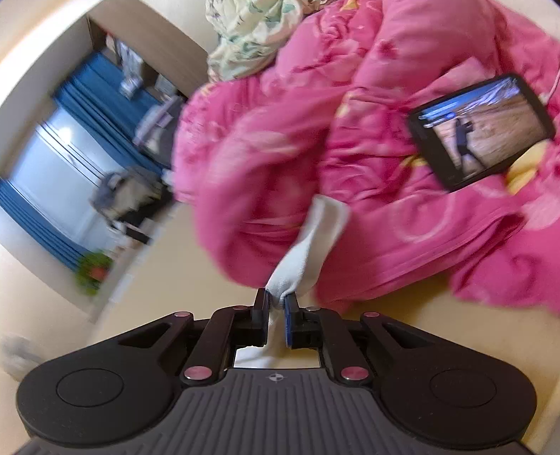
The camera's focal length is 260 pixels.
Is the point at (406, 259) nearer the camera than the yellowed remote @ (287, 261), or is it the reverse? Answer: I can't answer that: there isn't a yellowed remote in the photo.
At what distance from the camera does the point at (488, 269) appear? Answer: About 13.9 cm from the camera.
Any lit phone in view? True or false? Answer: True.
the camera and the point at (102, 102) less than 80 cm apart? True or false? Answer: False.
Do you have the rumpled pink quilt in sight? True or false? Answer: True.
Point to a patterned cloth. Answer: (251, 31)
